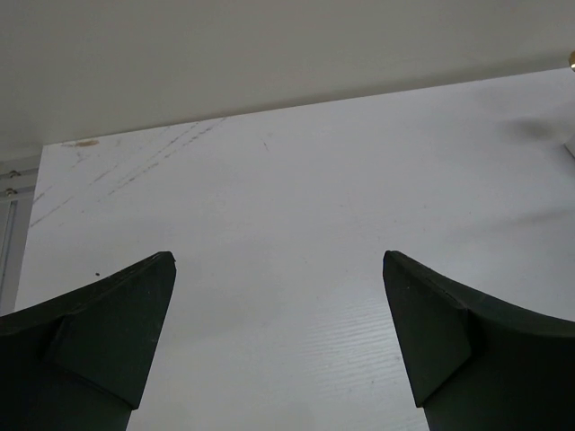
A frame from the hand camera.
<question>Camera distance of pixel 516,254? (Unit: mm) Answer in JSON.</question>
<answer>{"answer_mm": 392}</answer>
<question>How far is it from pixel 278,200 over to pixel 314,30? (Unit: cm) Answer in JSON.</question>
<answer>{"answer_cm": 21.1}</answer>
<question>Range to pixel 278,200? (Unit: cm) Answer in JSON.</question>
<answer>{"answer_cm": 42.7}</answer>
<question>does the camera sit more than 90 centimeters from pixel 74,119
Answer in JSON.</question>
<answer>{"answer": false}</answer>
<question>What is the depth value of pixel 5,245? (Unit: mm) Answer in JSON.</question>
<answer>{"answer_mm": 417}</answer>
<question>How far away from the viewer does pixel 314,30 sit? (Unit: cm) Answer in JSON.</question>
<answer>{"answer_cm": 42.1}</answer>
